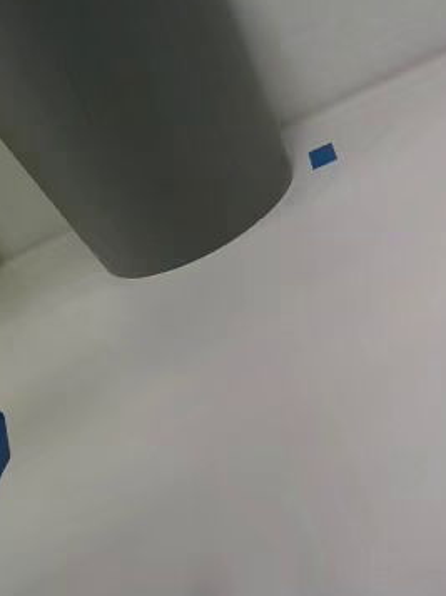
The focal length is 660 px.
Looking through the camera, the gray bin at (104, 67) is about 14in away.
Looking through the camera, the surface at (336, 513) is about 8in away.
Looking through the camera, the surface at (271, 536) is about 9in away.
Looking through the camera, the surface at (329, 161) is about 18in away.
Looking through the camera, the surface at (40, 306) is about 19in away.
